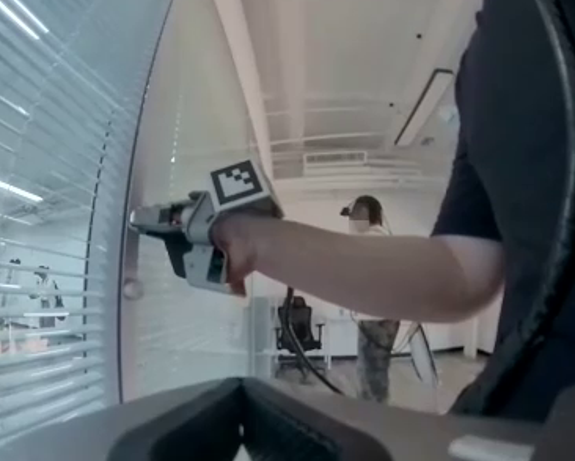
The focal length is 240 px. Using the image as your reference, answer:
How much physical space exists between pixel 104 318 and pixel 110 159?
226 mm

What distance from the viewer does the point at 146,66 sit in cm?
36.5

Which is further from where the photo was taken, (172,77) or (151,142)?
(172,77)

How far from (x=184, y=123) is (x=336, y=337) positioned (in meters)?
3.023

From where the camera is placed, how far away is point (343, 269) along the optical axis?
0.249 meters

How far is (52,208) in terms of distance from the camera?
179 mm

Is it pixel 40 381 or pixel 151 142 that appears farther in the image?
pixel 151 142

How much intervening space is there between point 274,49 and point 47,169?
2530mm

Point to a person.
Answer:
(371, 326)

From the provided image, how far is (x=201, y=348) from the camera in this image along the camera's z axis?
53.2 cm

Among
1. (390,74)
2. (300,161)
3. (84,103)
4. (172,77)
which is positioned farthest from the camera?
(300,161)

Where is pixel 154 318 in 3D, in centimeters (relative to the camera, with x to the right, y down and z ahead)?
(-21.4, 14.4, 33.0)

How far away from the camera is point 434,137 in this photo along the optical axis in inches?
123.87

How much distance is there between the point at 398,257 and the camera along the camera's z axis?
9.86 inches

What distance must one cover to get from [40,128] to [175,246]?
221 millimetres

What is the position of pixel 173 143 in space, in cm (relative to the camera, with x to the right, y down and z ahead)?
(-23.2, -19.2, 45.7)

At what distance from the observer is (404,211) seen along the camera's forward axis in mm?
3663

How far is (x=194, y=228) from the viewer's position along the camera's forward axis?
251mm
